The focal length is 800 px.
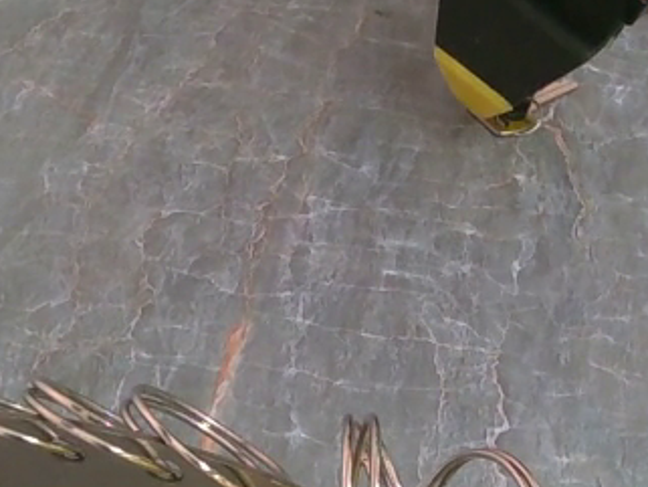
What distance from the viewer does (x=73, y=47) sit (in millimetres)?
332

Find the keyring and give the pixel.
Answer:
(1, 421)

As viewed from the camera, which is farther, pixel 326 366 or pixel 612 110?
pixel 612 110

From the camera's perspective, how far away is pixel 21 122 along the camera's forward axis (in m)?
0.303

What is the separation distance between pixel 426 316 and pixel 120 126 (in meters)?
0.138

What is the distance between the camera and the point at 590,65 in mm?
350

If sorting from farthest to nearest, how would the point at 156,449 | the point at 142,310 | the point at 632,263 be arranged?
the point at 632,263 > the point at 142,310 > the point at 156,449

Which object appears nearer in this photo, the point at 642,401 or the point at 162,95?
the point at 642,401

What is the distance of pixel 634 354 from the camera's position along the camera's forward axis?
0.256m

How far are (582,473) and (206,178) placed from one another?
16.2cm

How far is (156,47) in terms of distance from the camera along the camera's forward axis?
336 mm

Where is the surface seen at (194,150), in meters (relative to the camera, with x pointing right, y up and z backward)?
(-0.048, 0.035, -0.300)

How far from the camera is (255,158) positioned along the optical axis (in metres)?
0.299

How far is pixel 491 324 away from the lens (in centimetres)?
26.0

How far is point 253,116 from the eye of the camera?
1.030 ft

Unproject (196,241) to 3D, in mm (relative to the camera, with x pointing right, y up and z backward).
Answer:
(-43, 0, -273)

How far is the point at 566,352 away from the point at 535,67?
0.094m

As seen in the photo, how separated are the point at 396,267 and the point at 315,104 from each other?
85 mm
